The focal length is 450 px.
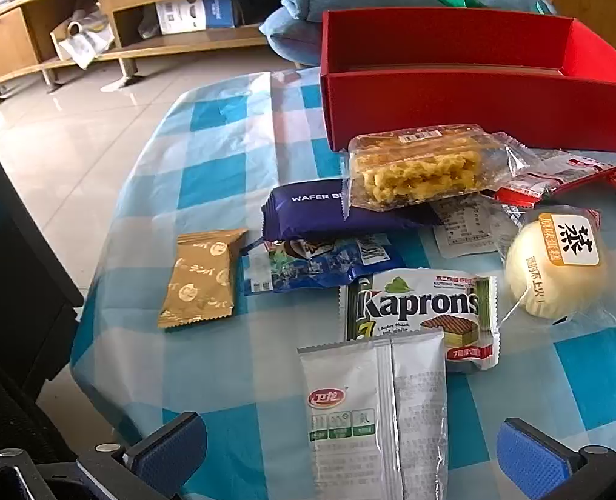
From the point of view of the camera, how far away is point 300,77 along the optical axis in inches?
17.99

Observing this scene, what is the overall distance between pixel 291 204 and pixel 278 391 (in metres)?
0.110

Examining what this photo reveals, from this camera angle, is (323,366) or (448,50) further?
(448,50)

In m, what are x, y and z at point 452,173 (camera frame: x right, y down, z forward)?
(0.082, -0.046, 0.251)

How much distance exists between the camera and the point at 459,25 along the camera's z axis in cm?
42.0

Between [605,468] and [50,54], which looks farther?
[50,54]

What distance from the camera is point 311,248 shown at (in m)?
0.260

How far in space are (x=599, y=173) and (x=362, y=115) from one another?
0.572 ft

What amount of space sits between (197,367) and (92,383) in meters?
0.071

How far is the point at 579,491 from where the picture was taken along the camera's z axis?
65 millimetres

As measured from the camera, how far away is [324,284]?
245mm

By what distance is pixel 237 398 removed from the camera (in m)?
0.225

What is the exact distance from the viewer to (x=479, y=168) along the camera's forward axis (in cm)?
25.0

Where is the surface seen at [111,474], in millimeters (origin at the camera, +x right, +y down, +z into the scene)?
(-42, 44, 78)

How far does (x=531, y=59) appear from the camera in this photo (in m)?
0.434

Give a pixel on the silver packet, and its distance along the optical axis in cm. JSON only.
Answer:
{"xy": [377, 441], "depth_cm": 18.3}

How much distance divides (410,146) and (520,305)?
11.2cm

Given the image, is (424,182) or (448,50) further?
(448,50)
